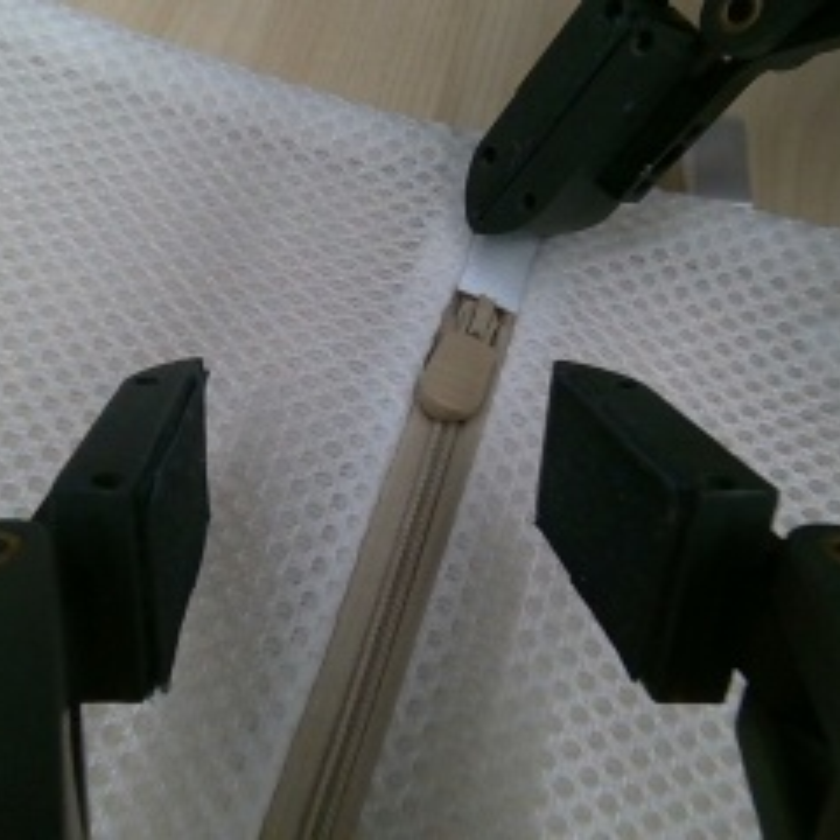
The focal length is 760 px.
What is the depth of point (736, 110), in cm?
16.6
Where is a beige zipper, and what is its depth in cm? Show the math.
Pixel: (407, 561)
Endpoints: (359, 561), (432, 585)
Size in the image = sqrt((432 - 359)**2 + (585 - 561)**2) = 77 px
Physical size ~ 1.2 cm
Distance from the camera = focal length * physical size / size in the image = 760 * 1.2 / 77 = 11.8 cm
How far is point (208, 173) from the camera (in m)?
0.146
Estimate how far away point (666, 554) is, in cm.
7.0
